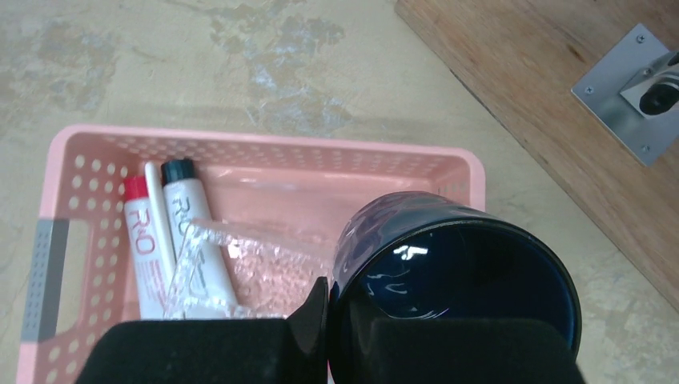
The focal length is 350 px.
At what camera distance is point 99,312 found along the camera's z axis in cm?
27.2

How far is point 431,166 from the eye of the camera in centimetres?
27.2

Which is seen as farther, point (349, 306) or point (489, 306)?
point (489, 306)

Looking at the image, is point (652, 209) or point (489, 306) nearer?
point (489, 306)

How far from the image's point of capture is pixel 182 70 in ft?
1.060

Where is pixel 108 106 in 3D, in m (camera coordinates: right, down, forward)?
(-0.219, -0.083, 0.317)

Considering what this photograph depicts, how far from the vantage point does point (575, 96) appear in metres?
0.320

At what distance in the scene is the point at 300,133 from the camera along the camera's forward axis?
322 millimetres

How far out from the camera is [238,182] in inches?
12.32

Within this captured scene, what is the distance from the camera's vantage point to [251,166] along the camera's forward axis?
0.307m

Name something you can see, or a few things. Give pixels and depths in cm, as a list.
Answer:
- dark blue mug [456,272]: 16.1 cm

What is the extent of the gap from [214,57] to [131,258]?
0.648ft

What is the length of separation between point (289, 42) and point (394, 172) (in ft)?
0.527

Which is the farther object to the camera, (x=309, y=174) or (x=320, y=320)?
(x=309, y=174)

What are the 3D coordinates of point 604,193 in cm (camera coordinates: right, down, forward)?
(23.8, -0.3, 31.5)

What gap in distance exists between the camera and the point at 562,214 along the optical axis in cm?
32.5

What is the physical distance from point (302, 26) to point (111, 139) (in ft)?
0.638

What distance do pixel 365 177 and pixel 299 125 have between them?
0.257ft
